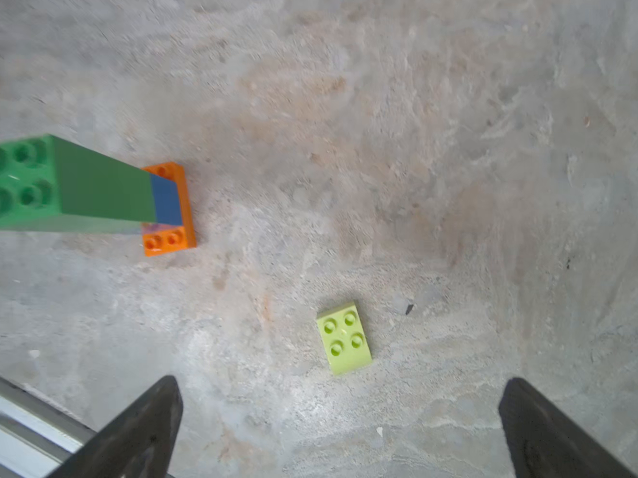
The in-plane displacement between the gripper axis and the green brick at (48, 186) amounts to 12.1 centimeters to the left and 3.5 centimeters up.
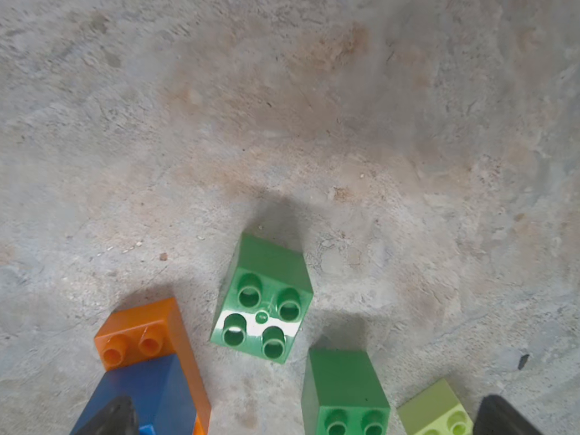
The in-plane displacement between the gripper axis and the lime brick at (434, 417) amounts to 6.5 centimeters to the right and 9.4 centimeters down.
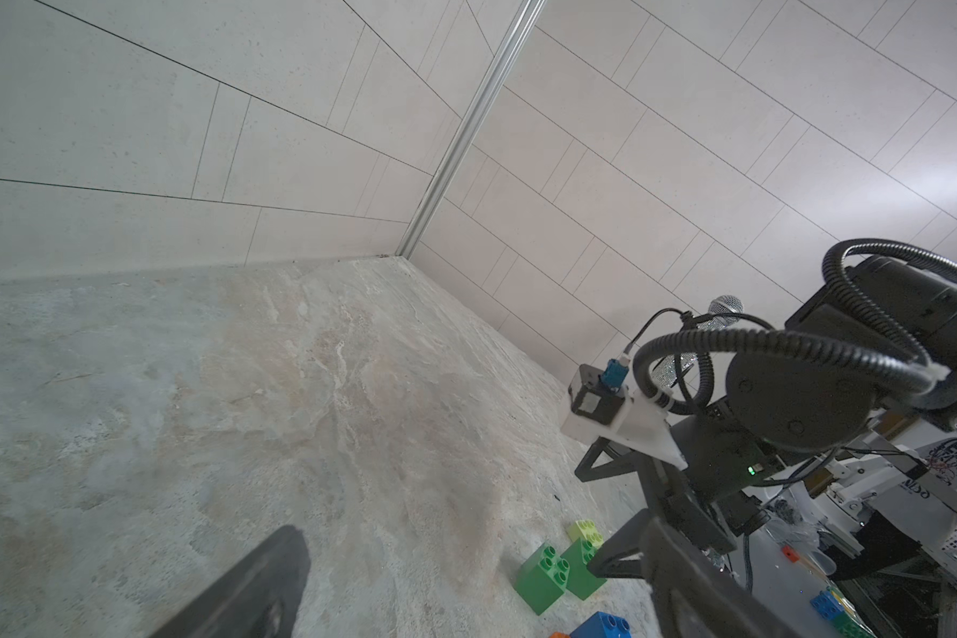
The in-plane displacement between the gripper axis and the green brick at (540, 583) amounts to 5.3 centimeters to the right and 25.2 centimeters down.
